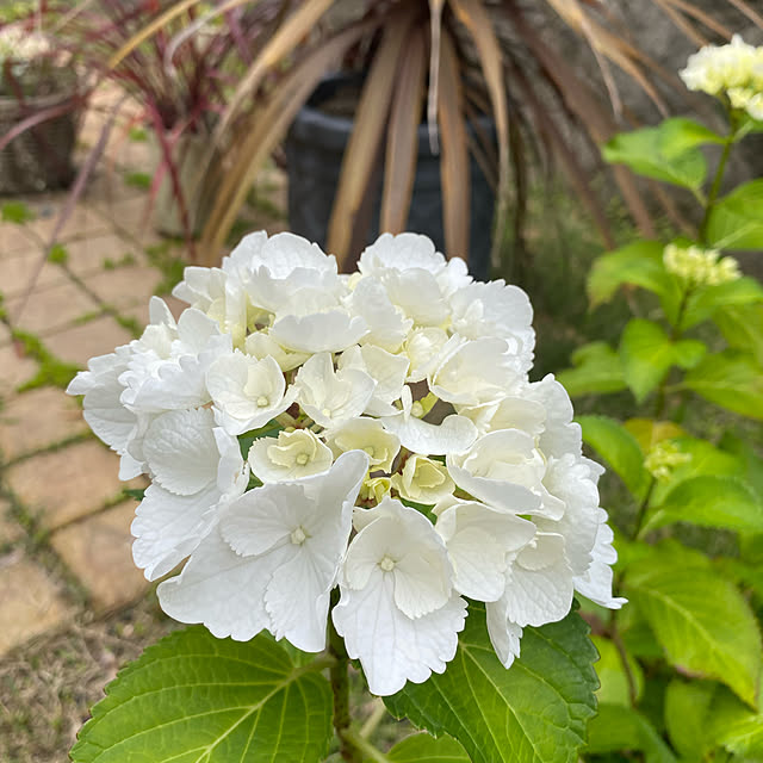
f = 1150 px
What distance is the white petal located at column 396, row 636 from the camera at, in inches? 13.0 in
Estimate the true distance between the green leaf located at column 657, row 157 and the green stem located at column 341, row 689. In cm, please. 36.1 cm
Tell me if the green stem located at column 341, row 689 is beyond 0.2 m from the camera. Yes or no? Yes
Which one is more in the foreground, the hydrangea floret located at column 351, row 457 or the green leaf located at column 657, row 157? The hydrangea floret
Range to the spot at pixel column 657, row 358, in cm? 60.7 cm
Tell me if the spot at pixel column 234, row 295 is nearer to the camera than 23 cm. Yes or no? No
